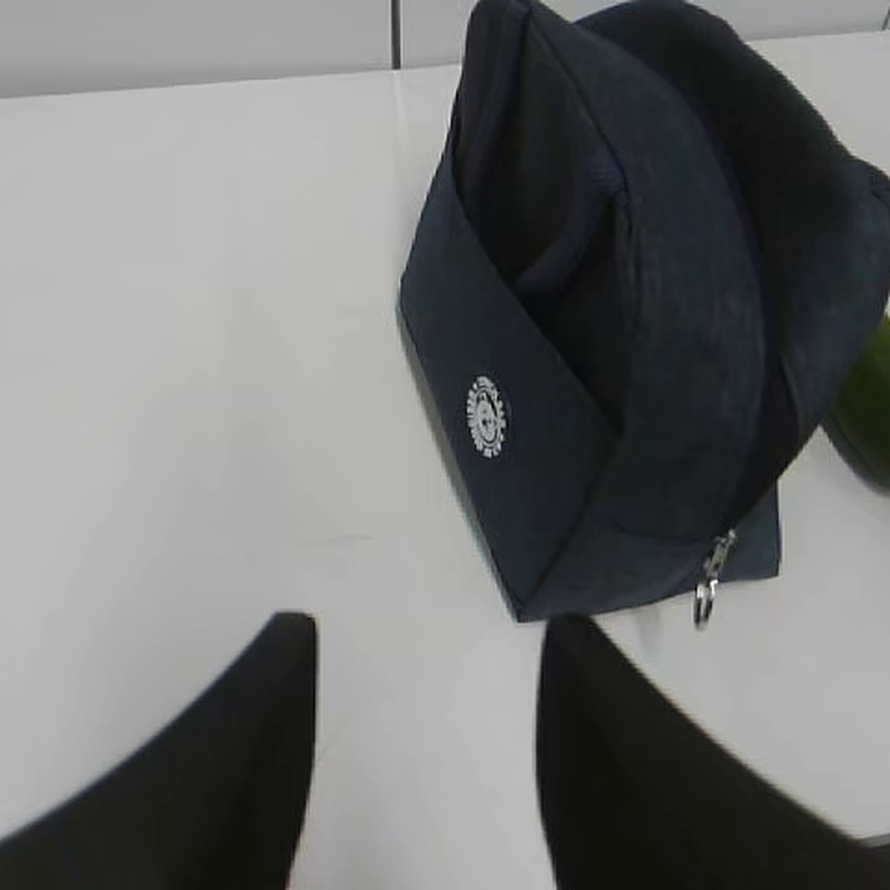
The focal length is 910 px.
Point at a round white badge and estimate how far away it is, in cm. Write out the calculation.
Pixel: (483, 406)
Edge pixels: (482, 376), (492, 457)
Span in the image = √((492 − 482)² + (457 − 376)²) = 82 px
True span ≈ 3.4 cm
Depth = focal length × true span ÷ span in the image = 910 × 3.4 ÷ 82 = 37.7 cm
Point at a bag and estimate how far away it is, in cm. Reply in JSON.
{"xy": [644, 292], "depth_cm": 26.1}
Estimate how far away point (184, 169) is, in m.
0.60
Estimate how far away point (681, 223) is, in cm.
27.4
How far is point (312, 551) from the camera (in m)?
0.41
